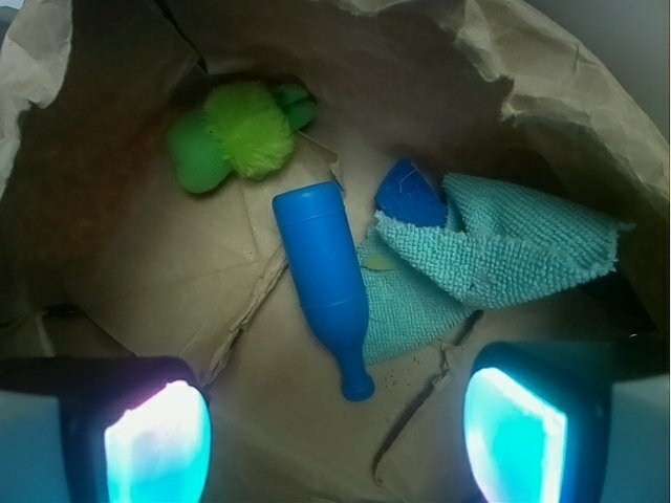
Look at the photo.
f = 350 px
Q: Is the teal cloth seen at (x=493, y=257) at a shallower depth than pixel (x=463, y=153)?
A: yep
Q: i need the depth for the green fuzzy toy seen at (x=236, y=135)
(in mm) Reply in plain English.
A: The green fuzzy toy seen at (x=236, y=135) lies at roughly 160 mm from the camera.
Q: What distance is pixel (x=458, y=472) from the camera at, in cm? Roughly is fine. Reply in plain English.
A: Along the camera's viewing axis, pixel (x=458, y=472) is 16 cm out.
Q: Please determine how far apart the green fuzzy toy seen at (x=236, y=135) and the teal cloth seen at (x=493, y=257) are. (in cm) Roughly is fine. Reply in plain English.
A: The real-world distance between the green fuzzy toy seen at (x=236, y=135) and the teal cloth seen at (x=493, y=257) is approximately 12 cm.
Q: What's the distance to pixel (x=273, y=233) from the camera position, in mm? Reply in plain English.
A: Pixel (x=273, y=233) sits 186 mm from the camera.
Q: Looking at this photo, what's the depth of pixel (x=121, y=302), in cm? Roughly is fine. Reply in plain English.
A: The camera sees pixel (x=121, y=302) at a depth of 18 cm.
